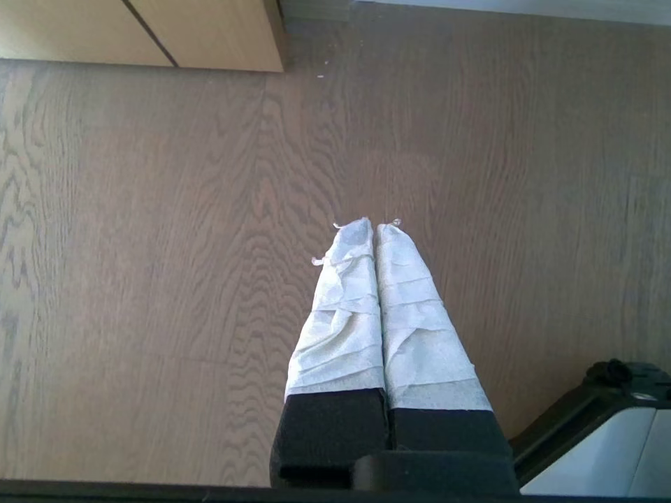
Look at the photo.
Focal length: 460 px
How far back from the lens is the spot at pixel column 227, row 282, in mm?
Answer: around 676 millimetres
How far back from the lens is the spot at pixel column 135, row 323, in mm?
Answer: around 673 millimetres
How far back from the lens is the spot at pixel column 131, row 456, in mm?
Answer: around 657 millimetres
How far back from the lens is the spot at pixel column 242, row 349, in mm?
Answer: around 667 millimetres
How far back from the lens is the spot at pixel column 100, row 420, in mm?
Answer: around 662 millimetres
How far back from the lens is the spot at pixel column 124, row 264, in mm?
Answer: around 681 millimetres
